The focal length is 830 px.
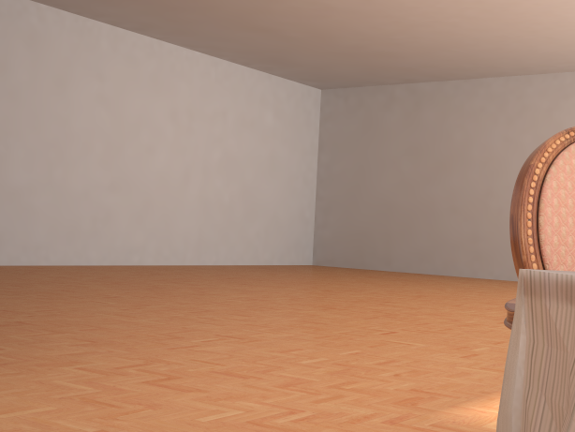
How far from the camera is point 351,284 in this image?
1216 cm

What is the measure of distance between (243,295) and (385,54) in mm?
7421

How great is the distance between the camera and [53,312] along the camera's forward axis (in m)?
6.36

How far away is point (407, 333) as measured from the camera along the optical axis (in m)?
6.25

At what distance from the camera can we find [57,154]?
13.0 m

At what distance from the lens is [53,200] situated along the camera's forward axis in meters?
12.9

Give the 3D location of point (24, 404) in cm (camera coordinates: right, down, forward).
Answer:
(-100, 72, 316)

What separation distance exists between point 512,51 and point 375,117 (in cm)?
439

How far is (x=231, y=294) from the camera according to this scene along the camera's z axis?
9033 mm

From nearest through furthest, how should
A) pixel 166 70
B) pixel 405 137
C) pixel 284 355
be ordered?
pixel 284 355
pixel 166 70
pixel 405 137

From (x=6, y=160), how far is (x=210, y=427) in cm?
1017

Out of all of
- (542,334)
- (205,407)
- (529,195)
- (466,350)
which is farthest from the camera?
(466,350)

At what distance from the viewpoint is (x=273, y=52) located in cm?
1521

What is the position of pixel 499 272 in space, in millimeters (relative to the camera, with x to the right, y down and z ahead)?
(4144, 1097, 16273)

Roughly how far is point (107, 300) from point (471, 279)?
965 centimetres

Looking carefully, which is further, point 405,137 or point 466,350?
point 405,137

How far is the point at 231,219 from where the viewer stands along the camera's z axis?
16.5 m

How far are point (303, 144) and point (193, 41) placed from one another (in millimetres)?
4519

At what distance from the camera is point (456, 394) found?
3856 mm

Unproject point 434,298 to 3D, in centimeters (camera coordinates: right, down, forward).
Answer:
(180, 100, 1014)

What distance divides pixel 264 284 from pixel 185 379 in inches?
286

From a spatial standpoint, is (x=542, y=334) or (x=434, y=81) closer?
(x=542, y=334)

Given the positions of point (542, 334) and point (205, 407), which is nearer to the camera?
point (542, 334)
